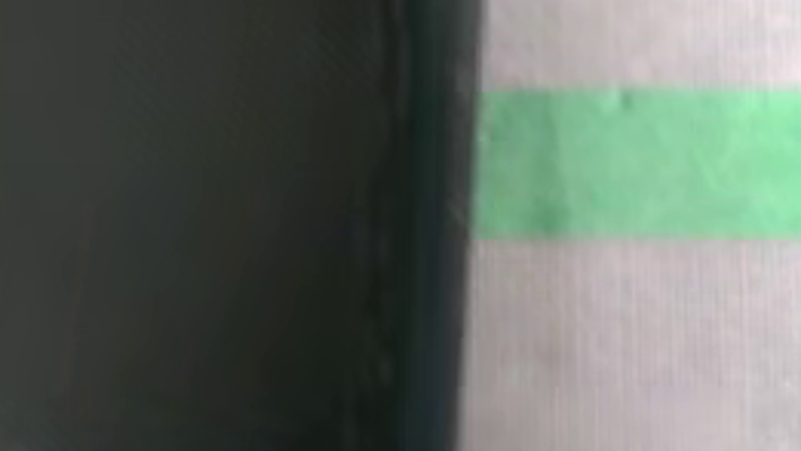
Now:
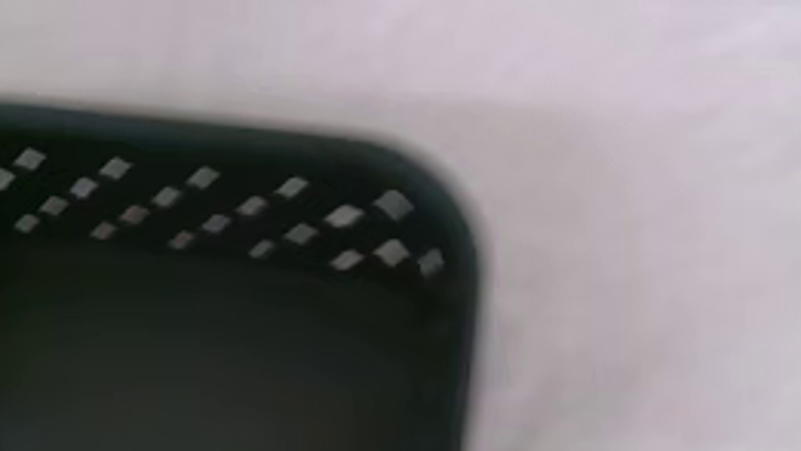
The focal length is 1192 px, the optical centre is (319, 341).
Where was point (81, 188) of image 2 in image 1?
out of view
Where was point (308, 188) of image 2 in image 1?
out of view
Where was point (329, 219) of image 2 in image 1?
out of view
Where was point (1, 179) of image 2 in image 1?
out of view
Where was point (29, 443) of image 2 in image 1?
out of view
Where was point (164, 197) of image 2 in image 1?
out of view
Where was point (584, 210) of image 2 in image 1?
out of view
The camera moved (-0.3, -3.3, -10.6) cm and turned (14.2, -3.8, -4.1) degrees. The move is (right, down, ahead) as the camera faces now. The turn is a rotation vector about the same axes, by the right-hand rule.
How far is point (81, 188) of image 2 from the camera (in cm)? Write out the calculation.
In image 1: out of view, so can't triangulate
Depth ~ 25.6 cm
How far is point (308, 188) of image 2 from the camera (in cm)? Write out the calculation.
In image 1: out of view, so can't triangulate
Depth ~ 23.9 cm
